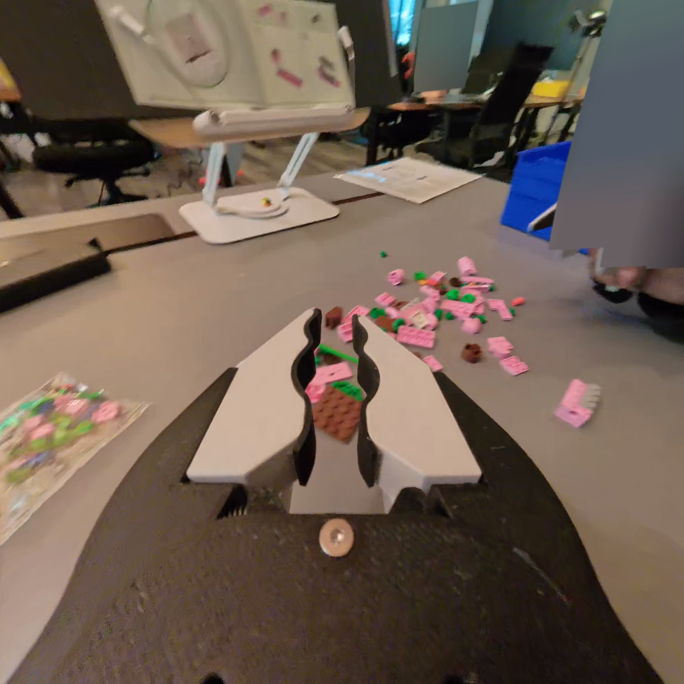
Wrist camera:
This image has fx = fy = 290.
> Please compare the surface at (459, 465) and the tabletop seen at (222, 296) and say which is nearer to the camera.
the surface at (459, 465)
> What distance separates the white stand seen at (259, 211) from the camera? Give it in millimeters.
451 millimeters
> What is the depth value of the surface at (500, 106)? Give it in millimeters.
1822 millimeters
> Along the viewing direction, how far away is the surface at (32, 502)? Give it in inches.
6.4 inches
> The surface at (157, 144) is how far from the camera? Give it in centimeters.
320.4 centimeters
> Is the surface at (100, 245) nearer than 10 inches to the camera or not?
no
